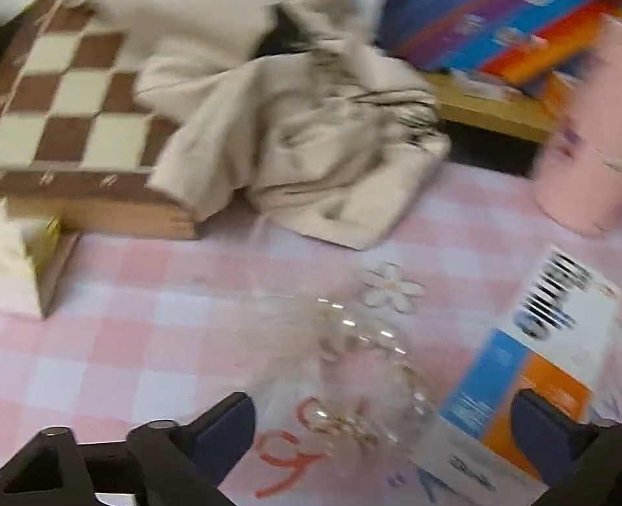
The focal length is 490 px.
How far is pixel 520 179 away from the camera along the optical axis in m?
0.39

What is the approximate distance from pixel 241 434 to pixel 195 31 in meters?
0.19

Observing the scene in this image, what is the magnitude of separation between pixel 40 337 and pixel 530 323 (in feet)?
0.76

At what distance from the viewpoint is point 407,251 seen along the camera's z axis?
11.47 inches

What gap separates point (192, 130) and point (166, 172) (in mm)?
21

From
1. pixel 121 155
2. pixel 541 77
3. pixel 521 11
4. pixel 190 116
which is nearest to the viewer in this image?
pixel 190 116

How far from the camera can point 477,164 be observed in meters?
0.40

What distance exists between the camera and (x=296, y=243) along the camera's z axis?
28.2 cm

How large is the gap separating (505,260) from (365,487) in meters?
0.18

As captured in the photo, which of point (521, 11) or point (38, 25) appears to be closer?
point (38, 25)

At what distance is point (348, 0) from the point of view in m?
0.30

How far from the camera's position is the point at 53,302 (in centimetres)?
22.5

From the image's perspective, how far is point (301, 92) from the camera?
0.851 ft

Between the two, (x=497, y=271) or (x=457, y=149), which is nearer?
(x=497, y=271)

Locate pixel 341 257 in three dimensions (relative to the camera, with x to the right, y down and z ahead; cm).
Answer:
(1.7, 0.3, 27.9)

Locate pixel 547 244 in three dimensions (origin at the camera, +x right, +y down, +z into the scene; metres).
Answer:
(0.169, -0.008, 0.324)

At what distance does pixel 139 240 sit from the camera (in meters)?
0.26

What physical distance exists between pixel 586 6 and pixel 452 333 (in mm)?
350

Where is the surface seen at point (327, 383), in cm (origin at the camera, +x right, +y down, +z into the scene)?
(0.6, 5.8, 21.5)

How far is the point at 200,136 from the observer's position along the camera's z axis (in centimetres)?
20.3

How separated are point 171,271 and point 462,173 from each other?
240 mm

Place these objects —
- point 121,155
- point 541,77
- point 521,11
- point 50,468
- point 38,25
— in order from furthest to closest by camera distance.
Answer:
point 541,77
point 521,11
point 38,25
point 121,155
point 50,468

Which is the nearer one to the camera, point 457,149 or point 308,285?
point 308,285
